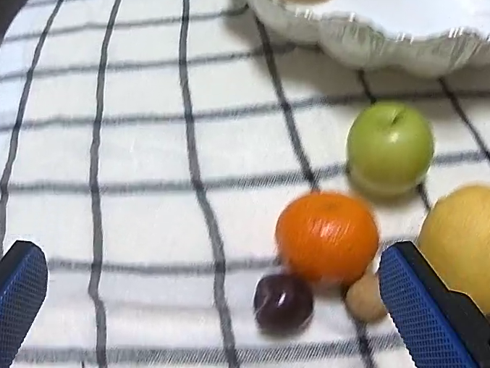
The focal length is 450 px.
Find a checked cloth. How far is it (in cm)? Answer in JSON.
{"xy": [146, 211], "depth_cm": 24.0}
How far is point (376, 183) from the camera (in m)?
0.215
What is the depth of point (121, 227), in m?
0.235
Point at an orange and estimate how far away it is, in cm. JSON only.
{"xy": [327, 238], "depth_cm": 18.2}
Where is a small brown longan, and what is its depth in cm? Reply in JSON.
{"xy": [365, 298], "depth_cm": 17.8}
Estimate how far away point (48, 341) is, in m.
0.192
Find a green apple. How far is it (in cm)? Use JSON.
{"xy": [390, 148], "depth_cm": 20.8}
